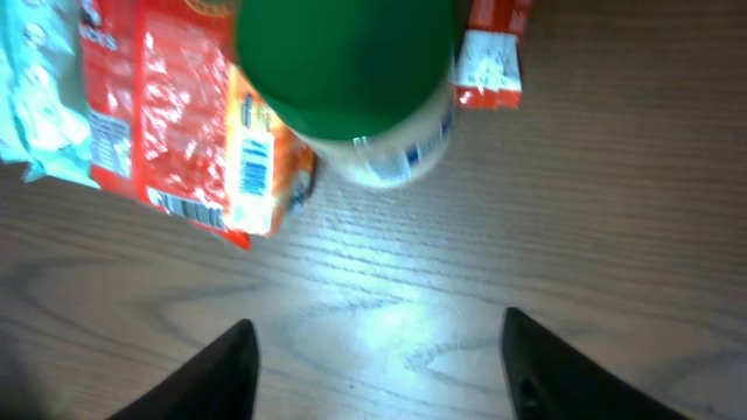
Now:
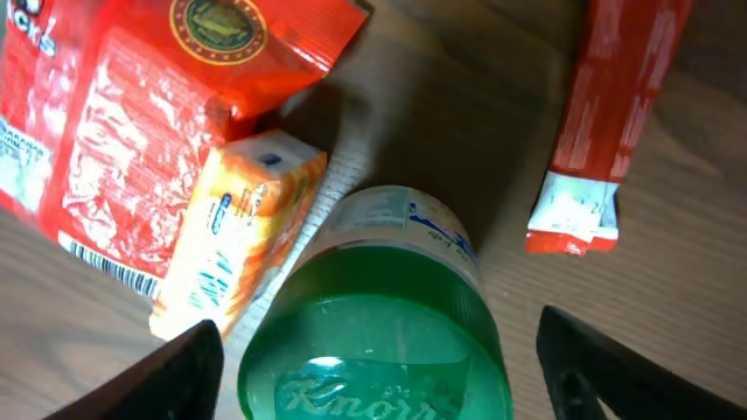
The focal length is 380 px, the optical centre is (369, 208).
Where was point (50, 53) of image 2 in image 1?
[114, 47]
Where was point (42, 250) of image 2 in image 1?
[139, 230]
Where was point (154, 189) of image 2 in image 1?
[203, 129]
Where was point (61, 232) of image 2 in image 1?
[149, 188]
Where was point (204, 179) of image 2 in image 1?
[231, 89]
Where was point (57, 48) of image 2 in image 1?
[117, 42]
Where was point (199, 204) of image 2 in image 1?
[233, 112]
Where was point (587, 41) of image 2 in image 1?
out of view
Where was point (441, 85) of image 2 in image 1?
out of view
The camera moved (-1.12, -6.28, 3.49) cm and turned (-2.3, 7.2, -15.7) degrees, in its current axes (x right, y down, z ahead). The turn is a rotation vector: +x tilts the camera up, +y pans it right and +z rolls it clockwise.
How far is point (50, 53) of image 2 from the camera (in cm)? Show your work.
In image 1: (114, 47)
Lens distortion: small
Corrected for the turn = (114, 47) rotated by (2.3, -7.2, 15.7) degrees = (96, -65)
Shift in y = -65 - 53 = -118 px
Pixels from centre = -65 - 208 = -273 px
Depth = (focal length * move down - pixels from centre * move ahead) / shift = (380 * (-6.28) - (-273) * 3.49) / (-118) = (-2386.4 - (-952.77)) / (-118) = -1433.63 / (-118) = 12.1 cm
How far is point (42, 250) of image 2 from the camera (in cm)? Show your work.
In image 1: (139, 230)
Lens distortion: small
Corrected for the turn = (139, 230) rotated by (2.3, -7.2, 15.7) degrees = (73, 140)
Shift in y = 140 - 250 = -110 px
Pixels from centre = 140 - 208 = -68 px
Depth = (focal length * move down - pixels from centre * move ahead) / shift = (380 * (-6.28) - (-68) * 3.49) / (-110) = (-2386.4 - (-237.32)) / (-110) = -2149.08 / (-110) = 19.5 cm
